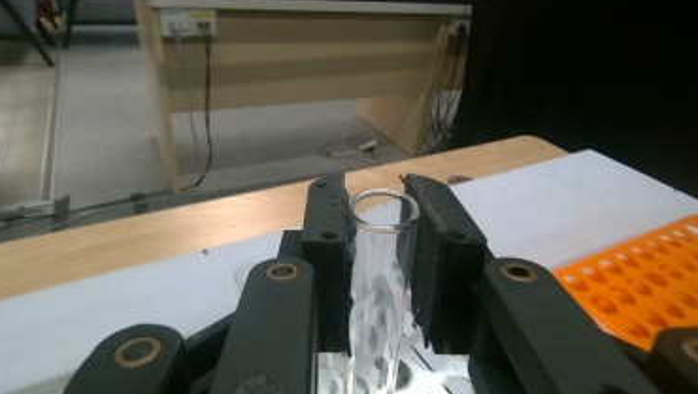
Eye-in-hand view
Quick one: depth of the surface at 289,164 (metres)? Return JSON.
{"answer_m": 1.88}
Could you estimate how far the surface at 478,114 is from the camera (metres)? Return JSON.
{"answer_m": 1.52}
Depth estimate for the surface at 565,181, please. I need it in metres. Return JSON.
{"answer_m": 0.55}
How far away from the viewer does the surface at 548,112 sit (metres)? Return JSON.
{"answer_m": 1.41}
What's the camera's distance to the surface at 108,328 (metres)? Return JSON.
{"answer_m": 0.28}
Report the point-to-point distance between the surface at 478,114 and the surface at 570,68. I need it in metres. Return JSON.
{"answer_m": 0.32}
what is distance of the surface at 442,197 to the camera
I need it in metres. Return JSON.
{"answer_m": 0.10}
